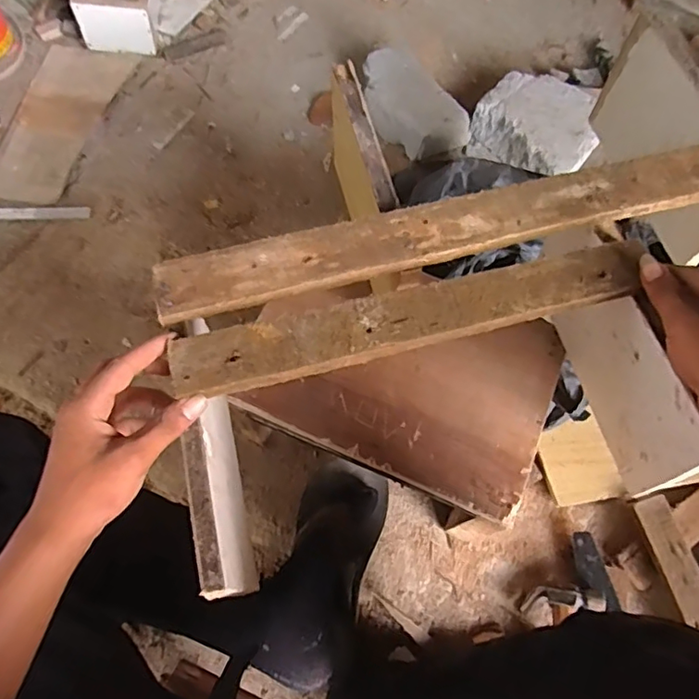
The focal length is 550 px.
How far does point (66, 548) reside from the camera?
350 mm

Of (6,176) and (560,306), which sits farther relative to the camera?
(6,176)

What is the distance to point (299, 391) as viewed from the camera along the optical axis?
570 mm

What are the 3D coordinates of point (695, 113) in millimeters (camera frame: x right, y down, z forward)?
(344, -234, 549)

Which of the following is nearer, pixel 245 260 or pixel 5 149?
pixel 245 260

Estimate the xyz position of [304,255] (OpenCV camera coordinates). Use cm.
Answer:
(-3.6, -7.5, 44.0)

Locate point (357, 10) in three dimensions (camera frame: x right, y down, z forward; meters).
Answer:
(0.016, -0.672, 1.097)

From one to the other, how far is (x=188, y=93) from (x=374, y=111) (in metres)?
0.343

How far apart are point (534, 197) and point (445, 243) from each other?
9.1 cm

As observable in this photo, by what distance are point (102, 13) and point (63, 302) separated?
514mm

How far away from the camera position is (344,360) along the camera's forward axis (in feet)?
1.340

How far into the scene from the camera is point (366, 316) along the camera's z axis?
0.419m

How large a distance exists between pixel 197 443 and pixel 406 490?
0.414m

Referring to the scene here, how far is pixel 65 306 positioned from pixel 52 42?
56.0cm

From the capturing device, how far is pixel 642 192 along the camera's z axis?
18.71 inches

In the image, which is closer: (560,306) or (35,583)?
(35,583)

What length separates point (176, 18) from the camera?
1060mm

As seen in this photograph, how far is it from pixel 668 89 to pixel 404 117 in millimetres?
429

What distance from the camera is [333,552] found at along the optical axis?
0.623 meters

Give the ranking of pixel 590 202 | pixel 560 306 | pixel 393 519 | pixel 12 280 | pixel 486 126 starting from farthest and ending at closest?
pixel 486 126
pixel 12 280
pixel 393 519
pixel 590 202
pixel 560 306

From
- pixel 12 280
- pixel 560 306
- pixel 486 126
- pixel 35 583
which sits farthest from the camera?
pixel 486 126

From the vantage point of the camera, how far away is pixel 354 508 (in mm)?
657

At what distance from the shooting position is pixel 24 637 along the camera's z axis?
341mm
